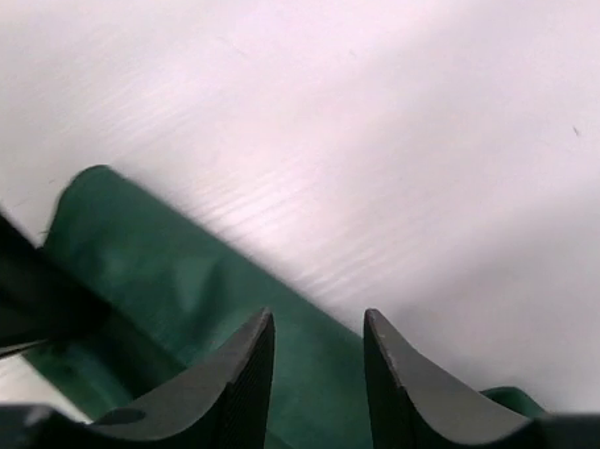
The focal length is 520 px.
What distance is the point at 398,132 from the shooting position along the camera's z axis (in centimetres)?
22.1

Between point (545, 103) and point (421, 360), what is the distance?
0.151m

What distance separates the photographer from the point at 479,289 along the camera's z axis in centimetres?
19.9

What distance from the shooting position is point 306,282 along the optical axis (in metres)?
0.217

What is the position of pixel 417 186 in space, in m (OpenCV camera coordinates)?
(0.049, -0.016, 0.214)

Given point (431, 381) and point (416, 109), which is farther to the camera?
point (416, 109)

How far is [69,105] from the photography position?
26.9cm

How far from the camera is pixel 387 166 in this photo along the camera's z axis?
21.9 centimetres

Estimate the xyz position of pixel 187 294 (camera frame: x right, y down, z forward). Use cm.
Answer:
(-4.4, 2.8, 20.7)

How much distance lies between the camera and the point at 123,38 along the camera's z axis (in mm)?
270

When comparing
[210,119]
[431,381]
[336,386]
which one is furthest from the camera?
[210,119]

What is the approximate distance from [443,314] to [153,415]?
0.149m

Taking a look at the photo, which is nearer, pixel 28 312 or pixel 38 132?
pixel 28 312

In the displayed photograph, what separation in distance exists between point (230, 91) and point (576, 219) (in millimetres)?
161

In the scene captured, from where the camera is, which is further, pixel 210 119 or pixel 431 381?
pixel 210 119

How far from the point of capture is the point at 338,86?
9.20 inches

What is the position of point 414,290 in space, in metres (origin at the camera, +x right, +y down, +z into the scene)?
(0.046, 0.027, 0.205)

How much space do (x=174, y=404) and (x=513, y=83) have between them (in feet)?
0.632

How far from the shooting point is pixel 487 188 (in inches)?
8.12

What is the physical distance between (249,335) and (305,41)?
0.165 metres

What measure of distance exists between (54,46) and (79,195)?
0.325ft

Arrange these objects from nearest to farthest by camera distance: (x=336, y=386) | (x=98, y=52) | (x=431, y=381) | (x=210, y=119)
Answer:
(x=431, y=381)
(x=336, y=386)
(x=210, y=119)
(x=98, y=52)

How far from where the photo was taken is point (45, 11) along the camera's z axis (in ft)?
0.942
